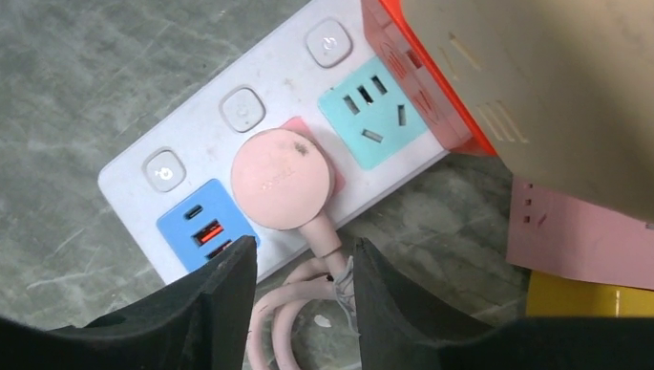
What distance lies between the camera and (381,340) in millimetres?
78

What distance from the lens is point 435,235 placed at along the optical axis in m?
0.187

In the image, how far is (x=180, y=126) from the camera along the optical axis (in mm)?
165

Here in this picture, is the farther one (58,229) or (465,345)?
(58,229)

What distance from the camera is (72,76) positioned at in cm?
20.6

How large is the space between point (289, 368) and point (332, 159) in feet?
0.347

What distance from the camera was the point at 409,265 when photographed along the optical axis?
190mm

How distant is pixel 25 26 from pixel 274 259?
0.581 ft

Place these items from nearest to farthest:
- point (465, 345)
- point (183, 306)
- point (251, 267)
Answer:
point (465, 345)
point (183, 306)
point (251, 267)

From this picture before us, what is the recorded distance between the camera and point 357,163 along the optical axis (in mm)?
158

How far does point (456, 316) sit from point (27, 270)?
0.233m

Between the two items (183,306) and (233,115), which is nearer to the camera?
(183,306)

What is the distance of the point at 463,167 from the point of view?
7.24 inches

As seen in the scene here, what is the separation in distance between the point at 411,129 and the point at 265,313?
106 mm

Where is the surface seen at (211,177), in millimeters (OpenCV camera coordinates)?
(-47, -3, 166)

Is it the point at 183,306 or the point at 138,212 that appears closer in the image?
the point at 183,306

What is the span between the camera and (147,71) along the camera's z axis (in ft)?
0.657

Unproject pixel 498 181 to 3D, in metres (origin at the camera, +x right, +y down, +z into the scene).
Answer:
(0.075, -0.002, 0.182)

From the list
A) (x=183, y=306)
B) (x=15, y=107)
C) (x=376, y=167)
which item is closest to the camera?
(x=183, y=306)

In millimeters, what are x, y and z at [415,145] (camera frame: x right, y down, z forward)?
(33, -15, 156)

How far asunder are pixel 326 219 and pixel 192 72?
0.106 meters

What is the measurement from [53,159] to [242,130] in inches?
4.67

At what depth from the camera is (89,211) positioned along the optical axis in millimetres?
210
